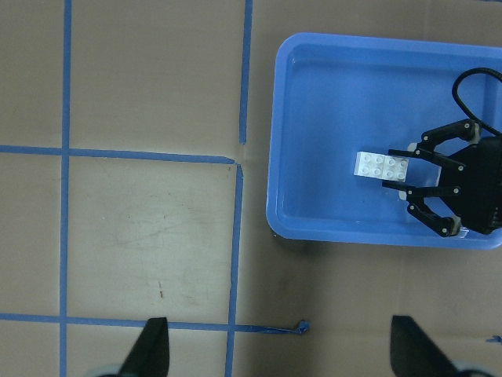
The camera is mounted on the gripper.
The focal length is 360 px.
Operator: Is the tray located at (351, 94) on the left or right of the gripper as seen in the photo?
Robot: Horizontally, the tray located at (351, 94) is offset from the gripper to the right.
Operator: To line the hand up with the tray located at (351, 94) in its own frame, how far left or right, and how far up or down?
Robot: The sideways and vertical offset from the gripper's axis to the tray located at (351, 94) is 11.8 centimetres to the right and 14.8 centimetres up.
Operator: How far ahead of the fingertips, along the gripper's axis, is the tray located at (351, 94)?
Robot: Ignoring sideways offset, the tray located at (351, 94) is ahead of the fingertips along the gripper's pointing direction by 35.4 centimetres.
